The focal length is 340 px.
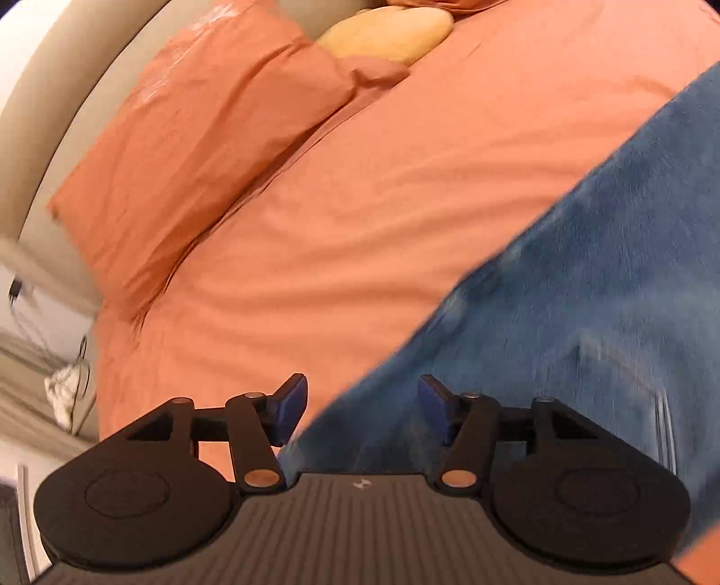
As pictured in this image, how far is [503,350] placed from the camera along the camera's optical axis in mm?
208

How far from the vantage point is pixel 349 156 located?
39.8 cm

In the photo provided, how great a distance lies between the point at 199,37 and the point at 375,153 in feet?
1.318

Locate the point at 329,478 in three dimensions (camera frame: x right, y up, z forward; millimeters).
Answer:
(-7, -37, 61)

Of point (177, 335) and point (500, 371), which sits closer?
point (500, 371)

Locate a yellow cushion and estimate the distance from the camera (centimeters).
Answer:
[386,35], 44.3 centimeters

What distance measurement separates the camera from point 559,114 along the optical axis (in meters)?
0.256

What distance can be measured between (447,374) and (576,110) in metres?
0.289

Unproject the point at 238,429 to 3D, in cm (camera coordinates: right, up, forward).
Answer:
(-3.3, -3.4, 7.8)

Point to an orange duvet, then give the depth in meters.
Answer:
(360, 202), 0.351 meters

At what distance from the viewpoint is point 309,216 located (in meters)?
0.390

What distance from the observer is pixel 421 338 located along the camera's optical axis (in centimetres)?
23.9

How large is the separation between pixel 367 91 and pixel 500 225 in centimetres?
34.3

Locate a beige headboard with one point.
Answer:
(54,90)

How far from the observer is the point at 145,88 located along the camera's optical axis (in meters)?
0.412

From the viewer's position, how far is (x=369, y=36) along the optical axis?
45.4 centimetres

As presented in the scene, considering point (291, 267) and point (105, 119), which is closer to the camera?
point (291, 267)

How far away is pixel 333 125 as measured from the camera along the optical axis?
453 mm

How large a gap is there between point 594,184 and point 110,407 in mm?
834

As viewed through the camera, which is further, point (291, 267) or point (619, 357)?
point (291, 267)
